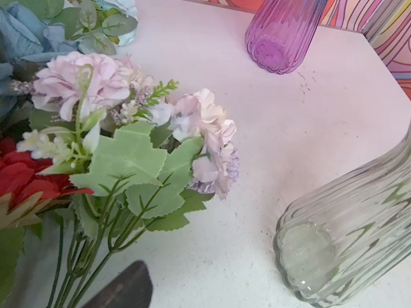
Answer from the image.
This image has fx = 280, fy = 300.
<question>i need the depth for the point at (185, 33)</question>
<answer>44.0 cm.</answer>
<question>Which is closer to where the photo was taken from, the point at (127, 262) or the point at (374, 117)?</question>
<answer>The point at (127, 262).</answer>
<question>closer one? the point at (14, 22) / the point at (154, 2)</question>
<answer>The point at (14, 22).</answer>
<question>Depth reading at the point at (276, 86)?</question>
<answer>43.9 cm.</answer>
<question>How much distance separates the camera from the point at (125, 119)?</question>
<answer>18.0 cm.</answer>
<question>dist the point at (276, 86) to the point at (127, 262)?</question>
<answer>30.0 cm.</answer>
